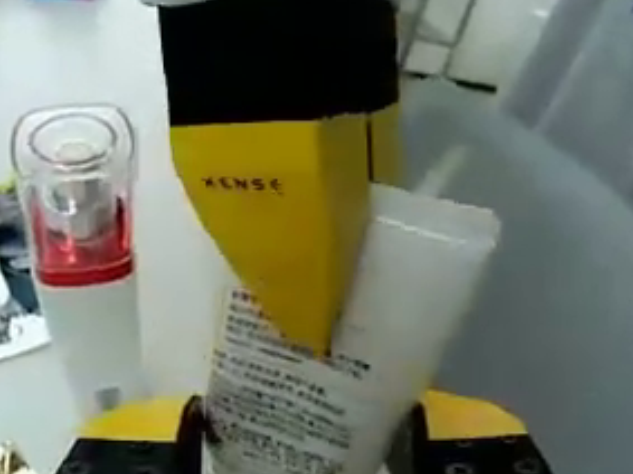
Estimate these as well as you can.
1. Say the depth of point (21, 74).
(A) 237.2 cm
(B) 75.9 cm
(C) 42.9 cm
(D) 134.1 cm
(C) 42.9 cm
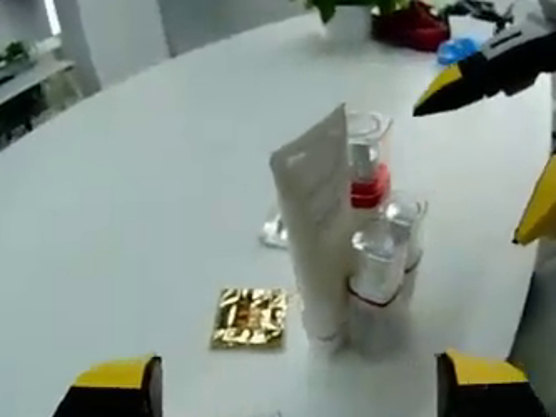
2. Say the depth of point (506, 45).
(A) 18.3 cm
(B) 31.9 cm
(A) 18.3 cm
